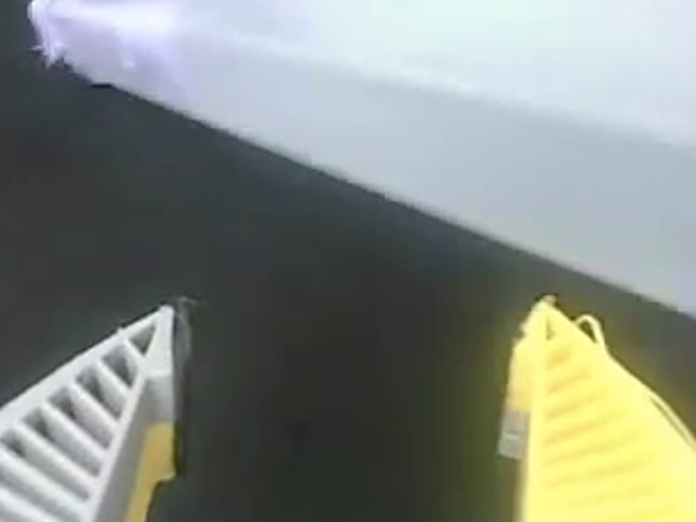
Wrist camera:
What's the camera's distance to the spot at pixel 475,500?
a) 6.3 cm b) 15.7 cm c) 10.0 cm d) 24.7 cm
d
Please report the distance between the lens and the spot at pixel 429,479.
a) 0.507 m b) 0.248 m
b
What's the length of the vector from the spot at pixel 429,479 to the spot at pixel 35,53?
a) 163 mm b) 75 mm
a
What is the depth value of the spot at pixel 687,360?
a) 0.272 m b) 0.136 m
a
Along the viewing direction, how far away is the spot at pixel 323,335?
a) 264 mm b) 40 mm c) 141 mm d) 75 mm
a
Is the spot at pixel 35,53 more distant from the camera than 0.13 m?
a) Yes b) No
a
